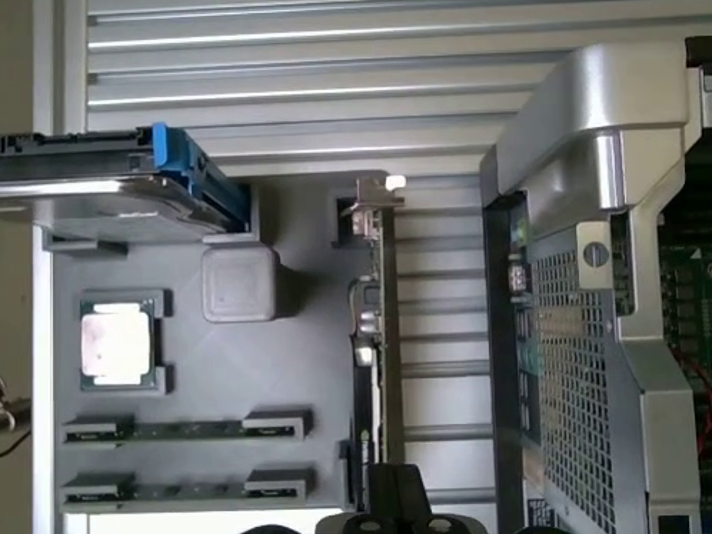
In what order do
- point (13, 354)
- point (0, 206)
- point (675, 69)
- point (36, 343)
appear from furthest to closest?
point (13, 354) > point (36, 343) > point (0, 206) > point (675, 69)

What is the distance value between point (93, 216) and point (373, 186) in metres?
0.129

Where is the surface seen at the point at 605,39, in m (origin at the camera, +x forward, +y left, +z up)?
(0.365, -0.162, 0.148)

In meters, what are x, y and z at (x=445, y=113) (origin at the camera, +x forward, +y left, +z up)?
(0.365, -0.058, 0.099)

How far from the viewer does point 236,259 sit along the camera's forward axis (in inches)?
8.42

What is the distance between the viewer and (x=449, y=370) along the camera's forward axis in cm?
35.2

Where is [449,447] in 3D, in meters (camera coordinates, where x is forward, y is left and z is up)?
(0.349, -0.058, -0.112)

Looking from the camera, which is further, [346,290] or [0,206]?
[346,290]

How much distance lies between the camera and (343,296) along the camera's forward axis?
352 millimetres

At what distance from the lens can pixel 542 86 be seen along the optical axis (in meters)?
0.222

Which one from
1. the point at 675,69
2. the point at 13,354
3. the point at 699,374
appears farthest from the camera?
the point at 13,354

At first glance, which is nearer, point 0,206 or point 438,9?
point 0,206

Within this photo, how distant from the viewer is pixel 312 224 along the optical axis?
35.5 cm

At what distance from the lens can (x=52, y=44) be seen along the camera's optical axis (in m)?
0.374

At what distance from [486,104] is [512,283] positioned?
12.0 cm

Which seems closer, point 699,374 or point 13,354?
point 699,374

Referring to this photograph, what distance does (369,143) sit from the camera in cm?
36.5

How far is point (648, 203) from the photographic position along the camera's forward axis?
7.87 inches

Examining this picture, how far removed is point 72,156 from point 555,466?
0.252 meters

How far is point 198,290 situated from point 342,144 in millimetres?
131

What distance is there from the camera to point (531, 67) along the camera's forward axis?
1.198ft

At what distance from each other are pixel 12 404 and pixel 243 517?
1.085 feet

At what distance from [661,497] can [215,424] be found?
24.6 cm
